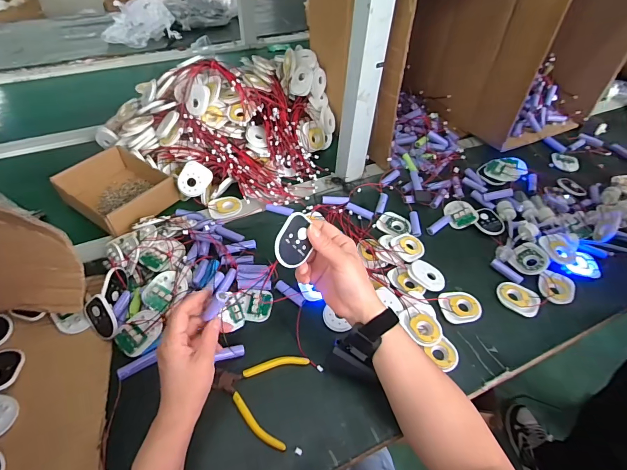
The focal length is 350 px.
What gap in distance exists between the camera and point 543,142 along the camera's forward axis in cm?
77.4

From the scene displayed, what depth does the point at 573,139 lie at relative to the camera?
0.782m

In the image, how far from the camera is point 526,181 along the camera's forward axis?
686 millimetres

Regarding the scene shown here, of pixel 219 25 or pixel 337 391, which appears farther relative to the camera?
pixel 219 25

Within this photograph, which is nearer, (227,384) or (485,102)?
(227,384)

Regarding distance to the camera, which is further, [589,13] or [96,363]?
[589,13]

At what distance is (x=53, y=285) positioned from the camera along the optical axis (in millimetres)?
449

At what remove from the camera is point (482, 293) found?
0.526 m

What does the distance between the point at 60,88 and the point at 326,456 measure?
108.8 cm

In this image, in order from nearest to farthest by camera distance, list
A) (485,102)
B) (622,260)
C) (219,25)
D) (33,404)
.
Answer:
(33,404) < (622,260) < (485,102) < (219,25)

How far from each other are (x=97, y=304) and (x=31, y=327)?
0.307 feet

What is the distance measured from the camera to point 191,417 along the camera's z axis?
360 millimetres

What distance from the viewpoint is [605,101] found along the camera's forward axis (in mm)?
900

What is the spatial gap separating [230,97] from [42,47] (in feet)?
2.564

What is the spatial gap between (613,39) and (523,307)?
623 millimetres

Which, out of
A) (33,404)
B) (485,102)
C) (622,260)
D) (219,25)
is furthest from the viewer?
(219,25)

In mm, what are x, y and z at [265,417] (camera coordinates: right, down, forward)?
(-56, 215, 414)

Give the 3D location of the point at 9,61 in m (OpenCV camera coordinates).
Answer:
(-0.837, -0.478, 0.971)

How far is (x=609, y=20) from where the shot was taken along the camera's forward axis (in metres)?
0.716

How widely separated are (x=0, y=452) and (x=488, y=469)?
501mm

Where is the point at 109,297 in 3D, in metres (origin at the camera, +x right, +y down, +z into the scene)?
(-0.272, 0.083, 0.469)

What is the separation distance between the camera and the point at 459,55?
0.738 m

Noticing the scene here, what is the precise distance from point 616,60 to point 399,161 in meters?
0.496
